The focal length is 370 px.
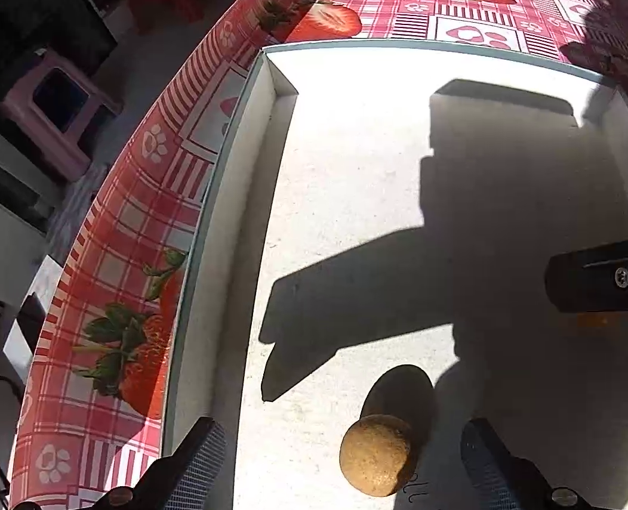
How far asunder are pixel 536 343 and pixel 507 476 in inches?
2.93

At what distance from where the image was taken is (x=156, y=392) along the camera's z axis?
0.479 ft

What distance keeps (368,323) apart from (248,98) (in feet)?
0.403

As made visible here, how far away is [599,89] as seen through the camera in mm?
151

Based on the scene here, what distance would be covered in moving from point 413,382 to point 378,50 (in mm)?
169

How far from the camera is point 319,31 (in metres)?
0.247

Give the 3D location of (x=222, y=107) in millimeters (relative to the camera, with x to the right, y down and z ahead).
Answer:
(-54, -88, 201)

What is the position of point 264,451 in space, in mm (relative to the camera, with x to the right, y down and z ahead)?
(-20, 75, 128)

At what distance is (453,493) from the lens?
0.107 meters

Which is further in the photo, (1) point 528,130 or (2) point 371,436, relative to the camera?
(1) point 528,130

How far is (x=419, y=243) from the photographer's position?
15.4 cm

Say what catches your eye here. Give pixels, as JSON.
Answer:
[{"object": "pink plastic stool", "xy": [52, 108]}]

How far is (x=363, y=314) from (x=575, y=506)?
10.5 centimetres

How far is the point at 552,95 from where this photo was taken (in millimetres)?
170

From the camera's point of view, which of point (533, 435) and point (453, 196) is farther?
point (453, 196)

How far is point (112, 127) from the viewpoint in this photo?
1.216 metres

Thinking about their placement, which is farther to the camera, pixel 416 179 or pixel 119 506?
pixel 416 179

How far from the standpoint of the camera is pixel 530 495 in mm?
59
